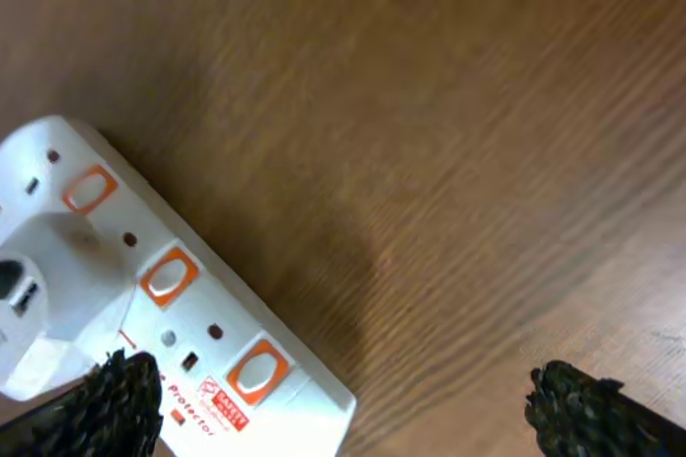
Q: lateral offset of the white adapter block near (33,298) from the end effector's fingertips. From here, 11.1 centimeters to the left.
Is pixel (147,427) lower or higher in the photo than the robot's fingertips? In the photo, pixel (147,427) appears lower than the robot's fingertips.
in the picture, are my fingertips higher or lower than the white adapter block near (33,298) The fingertips are lower in the picture.
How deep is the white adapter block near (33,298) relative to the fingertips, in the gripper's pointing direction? Looks like 4.6 centimeters.
